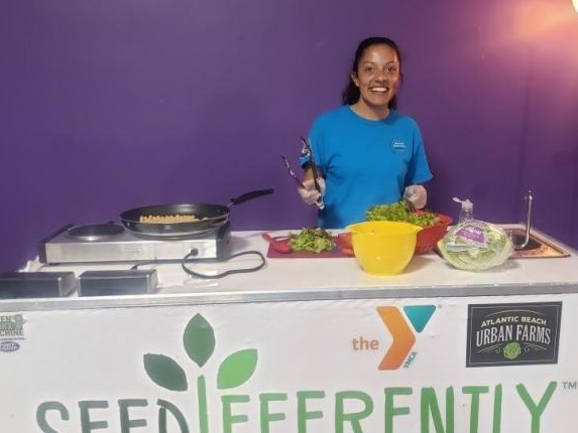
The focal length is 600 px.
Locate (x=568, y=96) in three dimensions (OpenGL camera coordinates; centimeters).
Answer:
(143, 62, -303)

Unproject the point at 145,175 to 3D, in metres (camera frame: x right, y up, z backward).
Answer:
(-0.70, 0.20, -3.01)

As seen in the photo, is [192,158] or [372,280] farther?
[192,158]

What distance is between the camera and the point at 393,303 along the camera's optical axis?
1387mm

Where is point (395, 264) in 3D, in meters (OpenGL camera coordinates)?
(0.26, -0.12, -1.47)

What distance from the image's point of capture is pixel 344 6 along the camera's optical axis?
2.91m

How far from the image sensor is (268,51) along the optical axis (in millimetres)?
2932

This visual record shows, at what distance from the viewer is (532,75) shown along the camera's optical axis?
3.00 meters

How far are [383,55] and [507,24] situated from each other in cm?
106

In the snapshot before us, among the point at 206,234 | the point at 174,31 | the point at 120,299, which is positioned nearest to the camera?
the point at 120,299

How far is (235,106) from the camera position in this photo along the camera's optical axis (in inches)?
117

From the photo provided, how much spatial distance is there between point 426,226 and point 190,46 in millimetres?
1747

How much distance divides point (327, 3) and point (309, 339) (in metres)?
1.99

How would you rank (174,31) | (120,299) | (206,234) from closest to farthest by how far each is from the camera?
(120,299) → (206,234) → (174,31)

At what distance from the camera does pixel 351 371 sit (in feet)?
4.65

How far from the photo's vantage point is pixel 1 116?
2.92 meters

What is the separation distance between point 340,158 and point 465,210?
818 millimetres

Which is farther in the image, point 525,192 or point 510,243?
point 525,192

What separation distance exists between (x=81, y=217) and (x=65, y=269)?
4.77 feet

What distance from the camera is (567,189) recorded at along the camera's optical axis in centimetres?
312

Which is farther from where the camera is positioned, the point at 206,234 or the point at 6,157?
the point at 6,157

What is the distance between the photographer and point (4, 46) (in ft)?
9.40

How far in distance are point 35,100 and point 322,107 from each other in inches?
53.0
